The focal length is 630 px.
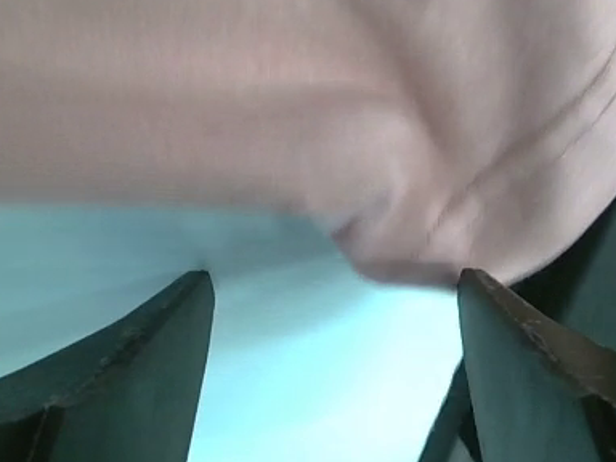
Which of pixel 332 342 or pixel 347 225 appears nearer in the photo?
pixel 347 225

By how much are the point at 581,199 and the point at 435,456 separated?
0.13m

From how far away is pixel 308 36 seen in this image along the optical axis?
12.7 cm

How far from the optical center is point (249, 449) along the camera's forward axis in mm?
199

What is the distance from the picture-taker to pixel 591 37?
14.2cm

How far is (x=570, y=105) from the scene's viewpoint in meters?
0.15

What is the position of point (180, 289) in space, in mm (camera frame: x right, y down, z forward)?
(-26, 12, 130)

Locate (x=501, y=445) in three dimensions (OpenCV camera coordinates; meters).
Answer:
(0.035, 0.039, 0.112)

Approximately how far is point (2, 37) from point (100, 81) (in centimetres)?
1.7

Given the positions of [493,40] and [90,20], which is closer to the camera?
[90,20]

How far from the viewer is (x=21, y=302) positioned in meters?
0.14

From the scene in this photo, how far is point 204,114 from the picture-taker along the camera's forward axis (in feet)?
0.41

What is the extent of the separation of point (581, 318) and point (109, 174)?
17.0 cm

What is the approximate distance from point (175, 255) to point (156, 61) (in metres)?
0.05

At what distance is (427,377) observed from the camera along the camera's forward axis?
207 mm

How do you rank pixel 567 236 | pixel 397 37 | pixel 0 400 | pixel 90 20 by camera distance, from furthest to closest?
1. pixel 567 236
2. pixel 397 37
3. pixel 90 20
4. pixel 0 400

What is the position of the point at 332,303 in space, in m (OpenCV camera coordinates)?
(0.007, 0.020, 0.171)

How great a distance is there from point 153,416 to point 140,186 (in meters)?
0.04

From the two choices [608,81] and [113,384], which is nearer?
[113,384]

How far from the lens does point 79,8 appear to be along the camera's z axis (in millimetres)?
110

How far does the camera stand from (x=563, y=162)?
0.16 metres

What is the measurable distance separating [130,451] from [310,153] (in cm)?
6.7

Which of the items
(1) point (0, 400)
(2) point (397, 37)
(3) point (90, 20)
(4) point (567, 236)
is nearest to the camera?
(1) point (0, 400)
